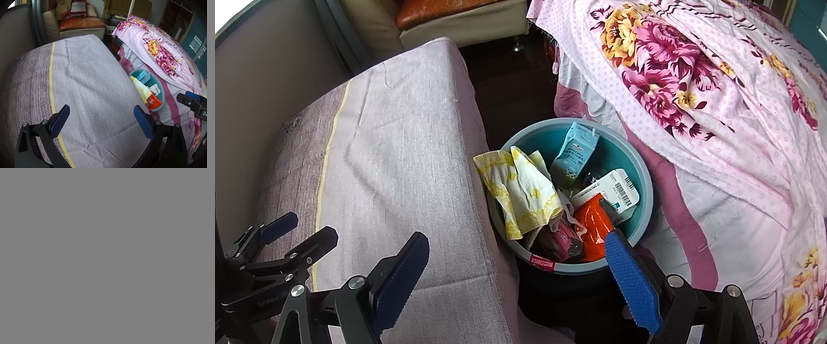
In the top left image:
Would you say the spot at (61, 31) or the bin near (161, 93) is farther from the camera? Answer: The spot at (61, 31), it's more distant.
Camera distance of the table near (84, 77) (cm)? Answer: 24.1 cm from the camera.
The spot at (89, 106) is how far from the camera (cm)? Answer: The spot at (89, 106) sits about 19.7 cm away.
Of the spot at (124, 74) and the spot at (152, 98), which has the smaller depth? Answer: Pretty sure it's the spot at (124, 74).
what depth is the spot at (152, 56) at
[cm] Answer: 38.2 cm, roughly.
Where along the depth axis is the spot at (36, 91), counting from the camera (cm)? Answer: Roughly 19.1 cm from the viewpoint.
